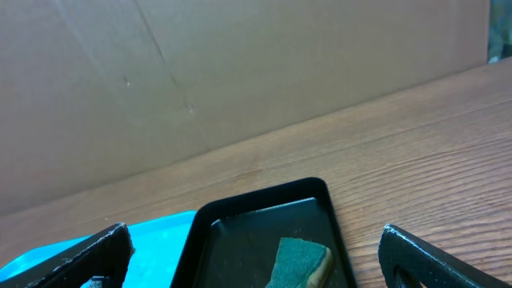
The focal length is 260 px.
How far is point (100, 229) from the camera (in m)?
0.51
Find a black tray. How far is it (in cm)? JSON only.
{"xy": [242, 223], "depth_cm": 36.7}
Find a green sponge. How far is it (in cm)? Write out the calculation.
Position in the image: (302, 264)
Edges: (275, 261), (326, 274)
Size in pixels = √((326 - 275)² + (274 - 261)²) = 53 px
Actual size ≈ 5.1 cm
Distance from the camera = focal length × actual size / size in pixels = 260 × 5.1 / 53 = 25.0 cm
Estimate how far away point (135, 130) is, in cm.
62.7
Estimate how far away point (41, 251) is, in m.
0.48
